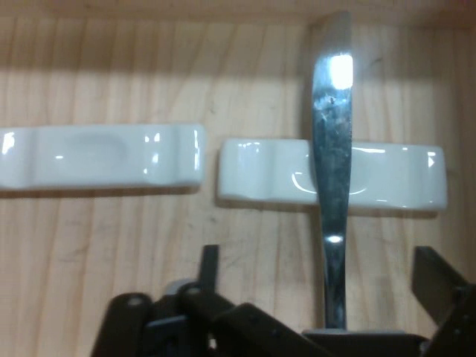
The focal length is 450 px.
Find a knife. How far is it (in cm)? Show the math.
Position in the image: (332, 78)
Opposite edges: (314, 170), (350, 170)
Size in pixels = 350 - 314 = 36 px
True size ≈ 1.8 cm
Distance from the camera = focal length * true size / size in pixels = 450 * 1.8 / 36 = 22.5 cm
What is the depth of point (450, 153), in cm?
24.0
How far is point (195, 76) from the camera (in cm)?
25.5
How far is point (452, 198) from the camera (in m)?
0.23
